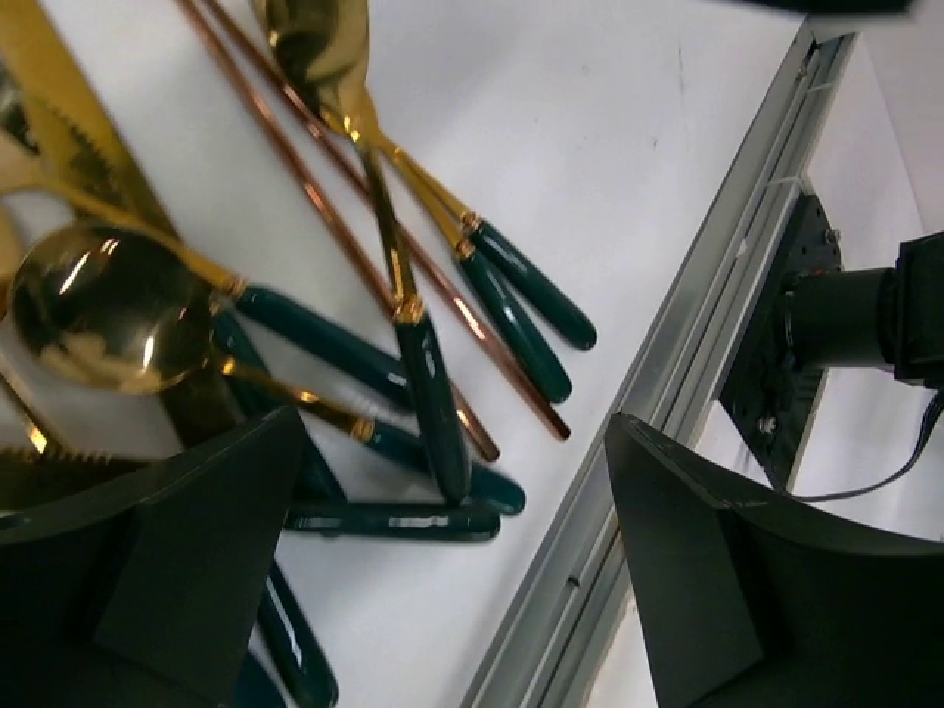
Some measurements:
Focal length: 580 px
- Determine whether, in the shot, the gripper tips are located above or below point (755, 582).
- Above.
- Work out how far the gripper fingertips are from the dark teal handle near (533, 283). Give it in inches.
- 4.3 inches.
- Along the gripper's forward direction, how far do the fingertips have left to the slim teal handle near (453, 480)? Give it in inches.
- 0.2 inches.
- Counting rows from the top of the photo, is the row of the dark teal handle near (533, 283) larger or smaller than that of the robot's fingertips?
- Smaller.
